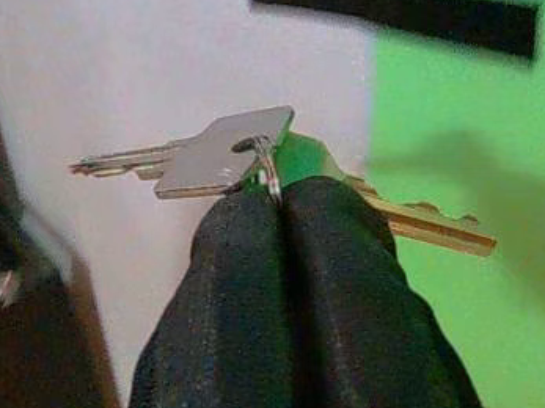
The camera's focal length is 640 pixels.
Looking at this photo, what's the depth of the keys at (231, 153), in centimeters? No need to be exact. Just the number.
13
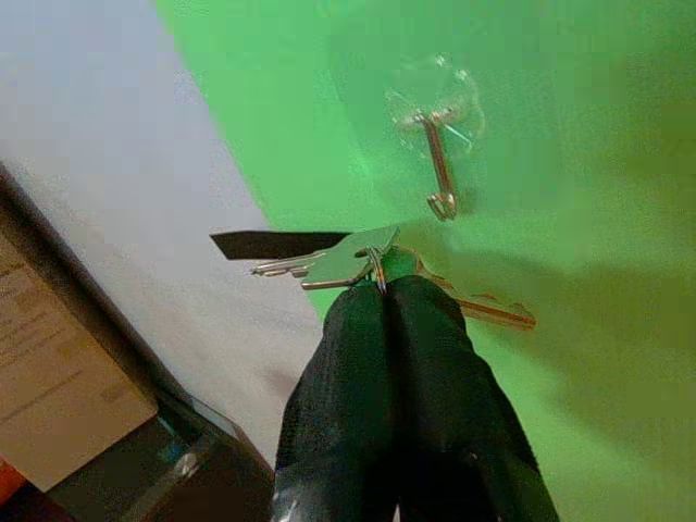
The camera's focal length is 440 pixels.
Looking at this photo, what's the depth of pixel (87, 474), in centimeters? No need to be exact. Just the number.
59
